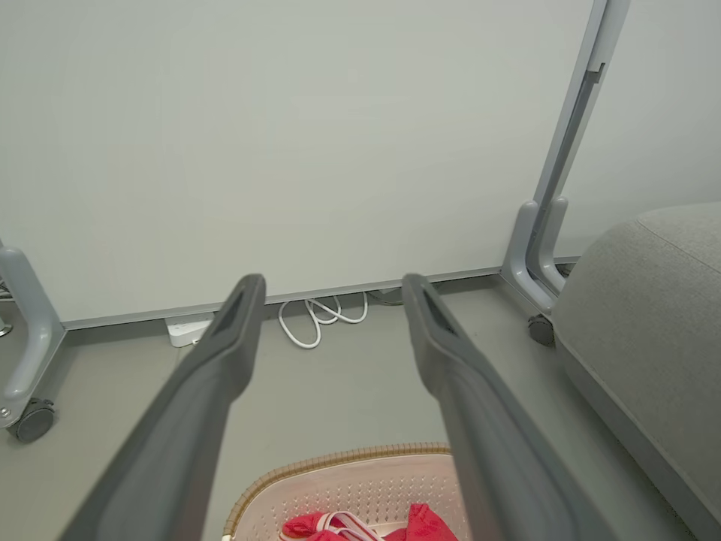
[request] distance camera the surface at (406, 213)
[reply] 70.3 centimetres.
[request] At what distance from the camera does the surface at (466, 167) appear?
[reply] 68.0 centimetres.
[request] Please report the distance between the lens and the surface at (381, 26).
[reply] 50.8 centimetres.
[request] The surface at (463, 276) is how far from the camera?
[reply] 84.4 centimetres.
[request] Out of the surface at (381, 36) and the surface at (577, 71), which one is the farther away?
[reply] The surface at (577, 71).
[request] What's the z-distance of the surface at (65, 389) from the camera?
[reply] 62.2 centimetres.
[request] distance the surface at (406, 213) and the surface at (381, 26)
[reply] 31.4 centimetres.
